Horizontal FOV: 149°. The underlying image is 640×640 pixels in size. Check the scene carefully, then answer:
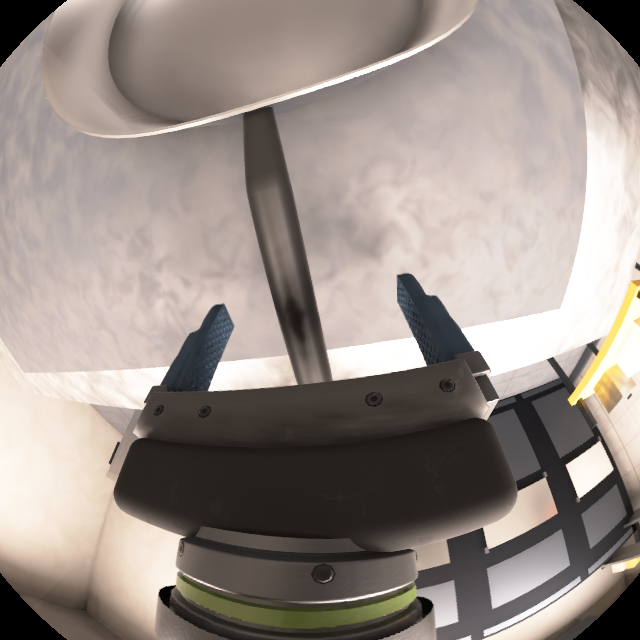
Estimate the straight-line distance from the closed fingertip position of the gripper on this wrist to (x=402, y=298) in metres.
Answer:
0.057

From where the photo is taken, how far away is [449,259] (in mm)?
178

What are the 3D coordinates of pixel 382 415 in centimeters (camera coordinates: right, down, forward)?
(1.6, 2.4, 5.7)

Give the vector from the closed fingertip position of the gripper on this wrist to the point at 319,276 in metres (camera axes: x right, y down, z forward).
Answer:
(0.006, -0.022, 0.035)

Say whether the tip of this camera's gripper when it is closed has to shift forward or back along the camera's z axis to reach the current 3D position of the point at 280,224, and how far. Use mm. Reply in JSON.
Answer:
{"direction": "back", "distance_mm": 65}

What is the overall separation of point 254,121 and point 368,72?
5.2 centimetres

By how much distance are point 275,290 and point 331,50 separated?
0.534 ft

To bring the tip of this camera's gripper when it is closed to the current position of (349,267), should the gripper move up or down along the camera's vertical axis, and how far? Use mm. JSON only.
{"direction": "up", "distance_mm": 28}

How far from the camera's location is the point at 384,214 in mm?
159

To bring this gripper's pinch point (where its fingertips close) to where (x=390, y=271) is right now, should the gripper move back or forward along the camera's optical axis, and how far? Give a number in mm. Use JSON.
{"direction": "forward", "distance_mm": 32}

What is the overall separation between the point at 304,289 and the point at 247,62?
0.161 metres

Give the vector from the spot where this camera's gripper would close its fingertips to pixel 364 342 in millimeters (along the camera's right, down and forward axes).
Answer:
(48, 33, 74)

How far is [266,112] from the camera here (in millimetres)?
76

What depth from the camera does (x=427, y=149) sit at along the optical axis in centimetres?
12.9

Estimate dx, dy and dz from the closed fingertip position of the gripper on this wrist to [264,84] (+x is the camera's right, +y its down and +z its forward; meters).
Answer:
(-0.029, -0.140, -0.050)

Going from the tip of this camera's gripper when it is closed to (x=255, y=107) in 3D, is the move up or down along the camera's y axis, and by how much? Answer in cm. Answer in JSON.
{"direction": "up", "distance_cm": 7.4}

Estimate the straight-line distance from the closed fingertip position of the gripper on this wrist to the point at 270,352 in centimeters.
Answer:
10.1

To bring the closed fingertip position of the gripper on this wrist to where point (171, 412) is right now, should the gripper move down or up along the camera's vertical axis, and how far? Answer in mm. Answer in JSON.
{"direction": "down", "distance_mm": 42}

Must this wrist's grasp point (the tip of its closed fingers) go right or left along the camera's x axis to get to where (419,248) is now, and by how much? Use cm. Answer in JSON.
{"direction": "right", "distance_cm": 8.3}

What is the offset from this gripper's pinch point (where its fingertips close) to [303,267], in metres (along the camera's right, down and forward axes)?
(0.000, -0.010, -0.053)
